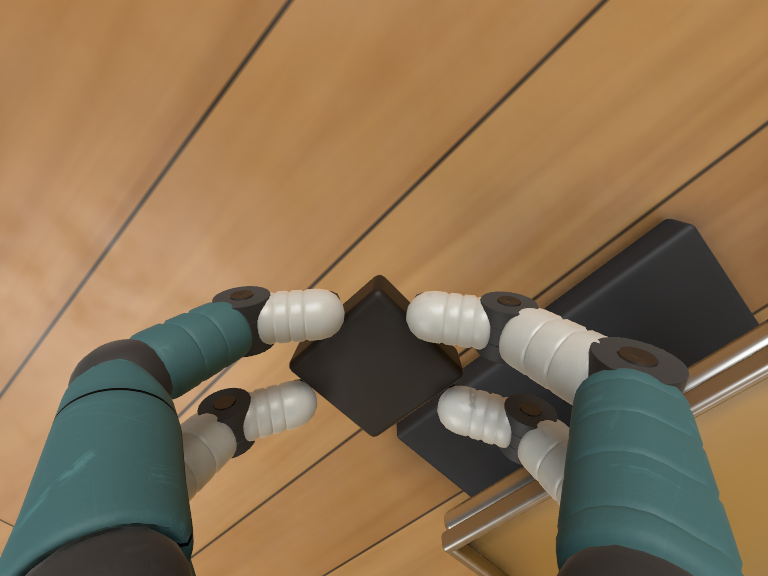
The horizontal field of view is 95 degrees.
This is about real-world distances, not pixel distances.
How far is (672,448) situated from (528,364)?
0.122 feet

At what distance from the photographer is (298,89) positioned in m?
0.15

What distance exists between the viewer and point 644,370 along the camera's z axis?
6.9cm

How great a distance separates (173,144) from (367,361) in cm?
14.0

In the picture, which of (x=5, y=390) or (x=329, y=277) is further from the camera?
(x=5, y=390)

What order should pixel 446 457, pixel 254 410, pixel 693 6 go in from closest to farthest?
pixel 254 410, pixel 693 6, pixel 446 457

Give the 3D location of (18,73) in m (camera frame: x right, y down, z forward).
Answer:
(-0.163, -0.095, 0.155)

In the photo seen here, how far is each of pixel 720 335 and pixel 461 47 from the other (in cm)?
18.9

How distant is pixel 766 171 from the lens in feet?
0.54

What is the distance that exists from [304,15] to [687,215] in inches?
7.89

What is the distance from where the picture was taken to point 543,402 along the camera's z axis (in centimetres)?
11.6

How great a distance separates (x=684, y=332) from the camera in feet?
0.58

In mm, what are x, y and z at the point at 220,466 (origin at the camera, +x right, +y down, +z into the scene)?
(-49, 53, 104)

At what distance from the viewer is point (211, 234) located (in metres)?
0.18

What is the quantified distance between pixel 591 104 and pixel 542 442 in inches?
5.69

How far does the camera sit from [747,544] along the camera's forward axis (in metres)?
0.16

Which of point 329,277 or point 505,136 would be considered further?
point 329,277

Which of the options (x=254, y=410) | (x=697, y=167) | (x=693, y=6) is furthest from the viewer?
(x=697, y=167)

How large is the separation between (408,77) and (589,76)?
78 mm

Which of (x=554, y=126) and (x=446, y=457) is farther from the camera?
(x=446, y=457)

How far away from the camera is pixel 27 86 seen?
0.16 meters

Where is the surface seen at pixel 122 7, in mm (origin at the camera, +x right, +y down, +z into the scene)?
(-109, -117, 145)

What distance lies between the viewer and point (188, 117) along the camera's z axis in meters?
0.16
